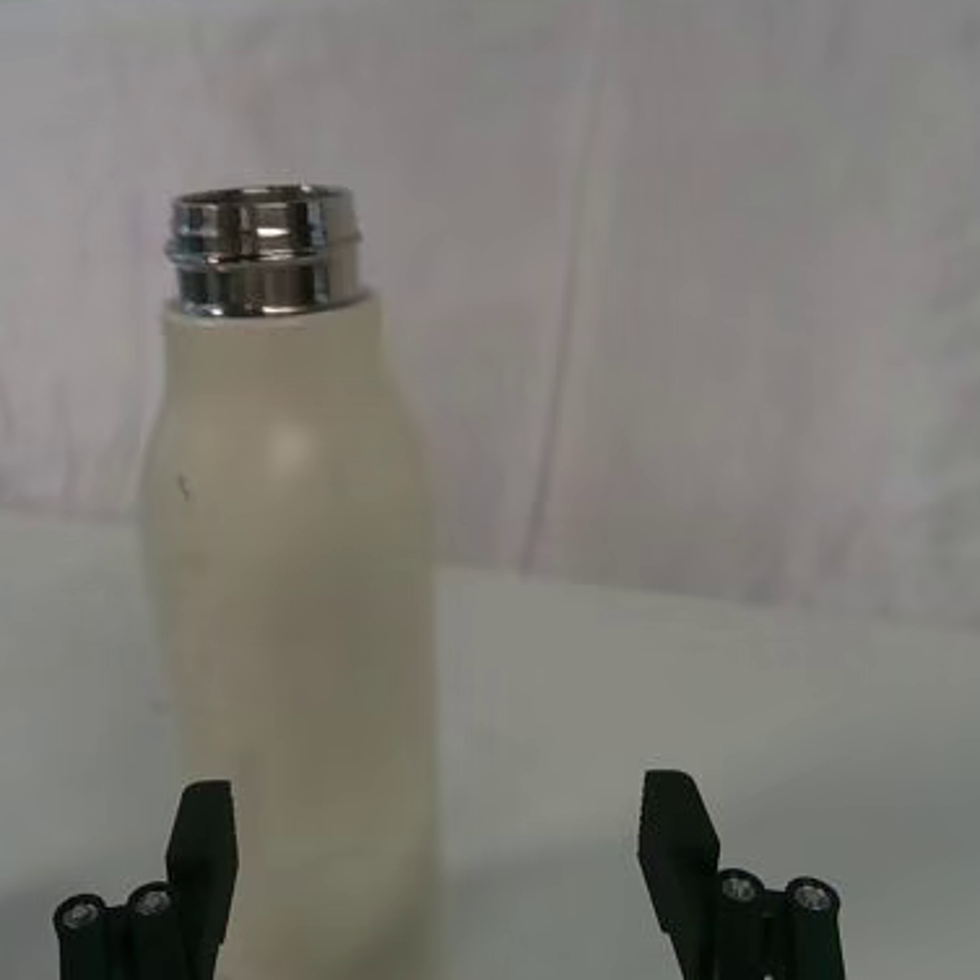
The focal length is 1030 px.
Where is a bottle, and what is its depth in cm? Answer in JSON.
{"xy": [282, 474], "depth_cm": 20.5}
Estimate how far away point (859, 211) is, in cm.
47.7
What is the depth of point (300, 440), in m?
0.20
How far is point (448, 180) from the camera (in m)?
0.54
